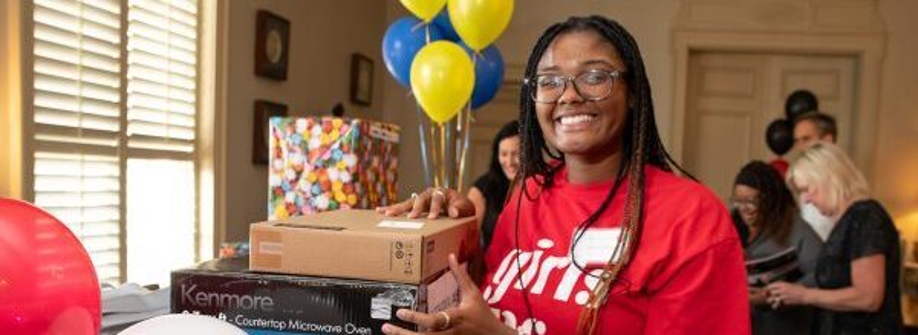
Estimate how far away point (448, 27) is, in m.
2.449
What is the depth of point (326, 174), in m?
1.608
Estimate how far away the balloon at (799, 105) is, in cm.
436.7
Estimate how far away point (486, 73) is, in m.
2.520
